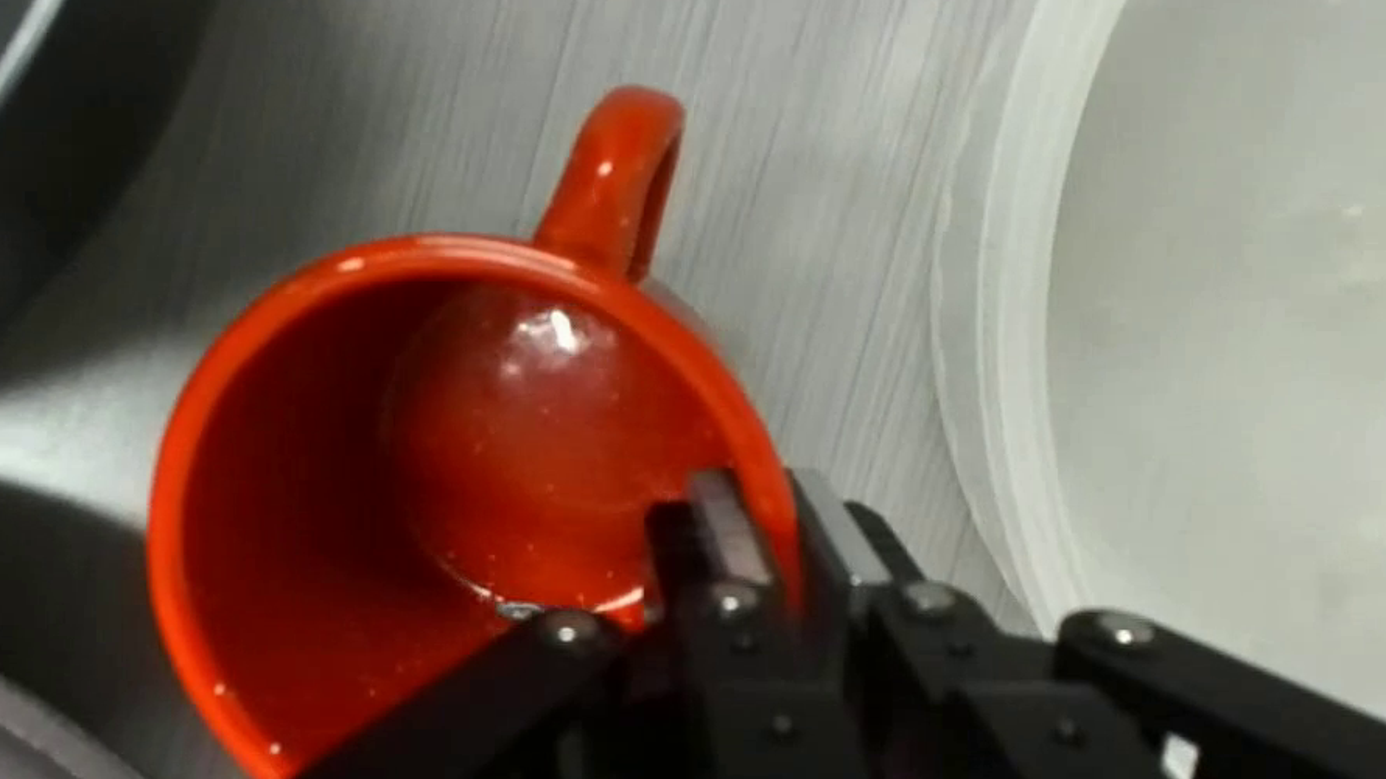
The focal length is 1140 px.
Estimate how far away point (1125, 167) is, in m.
0.235
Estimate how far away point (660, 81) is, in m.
0.228
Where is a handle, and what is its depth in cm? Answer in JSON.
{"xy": [602, 213], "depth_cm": 15.8}
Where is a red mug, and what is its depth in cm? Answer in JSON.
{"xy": [444, 415], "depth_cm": 20.5}
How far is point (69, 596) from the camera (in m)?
0.233
